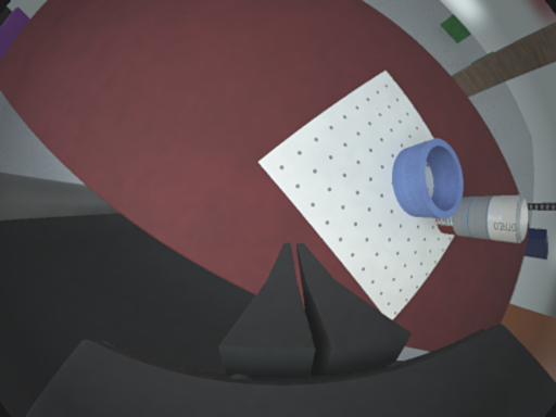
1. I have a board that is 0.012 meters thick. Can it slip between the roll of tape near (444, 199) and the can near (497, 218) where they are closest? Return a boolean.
false
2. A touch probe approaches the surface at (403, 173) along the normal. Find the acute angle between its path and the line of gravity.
90°
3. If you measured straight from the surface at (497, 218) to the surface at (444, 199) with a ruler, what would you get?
0.083 meters
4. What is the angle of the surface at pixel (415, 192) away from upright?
0°
